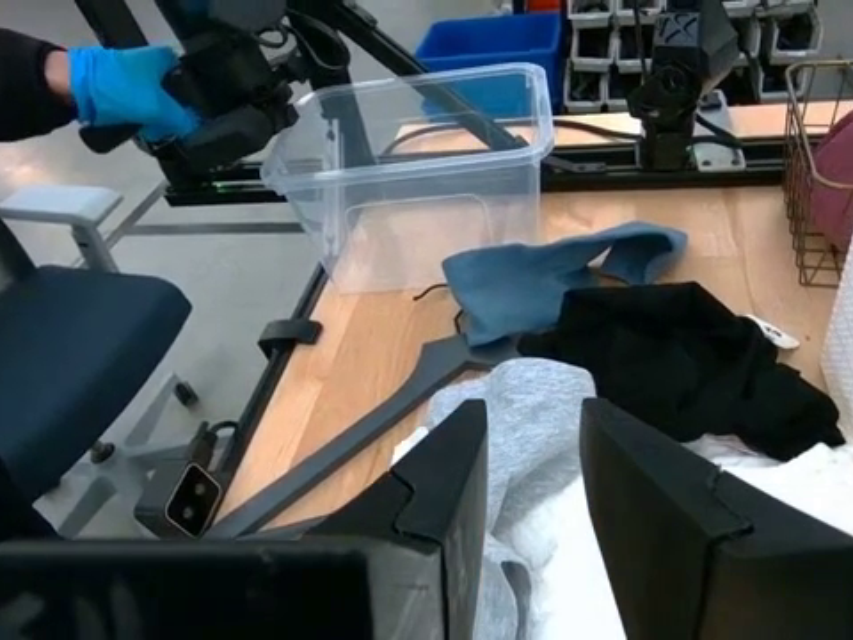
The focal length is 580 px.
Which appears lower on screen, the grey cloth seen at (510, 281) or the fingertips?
The fingertips.

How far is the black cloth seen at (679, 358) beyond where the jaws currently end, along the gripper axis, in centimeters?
27.9 cm.

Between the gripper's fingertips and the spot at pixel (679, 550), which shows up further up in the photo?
The gripper's fingertips.

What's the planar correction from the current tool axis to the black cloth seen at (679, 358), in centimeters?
13.5 cm to the right, 11.1 cm down.

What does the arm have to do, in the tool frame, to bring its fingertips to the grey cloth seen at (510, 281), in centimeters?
2.1 cm to the right, 9.0 cm down, 40.0 cm forward.

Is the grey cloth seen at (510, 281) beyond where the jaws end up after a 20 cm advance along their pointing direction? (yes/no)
Yes.

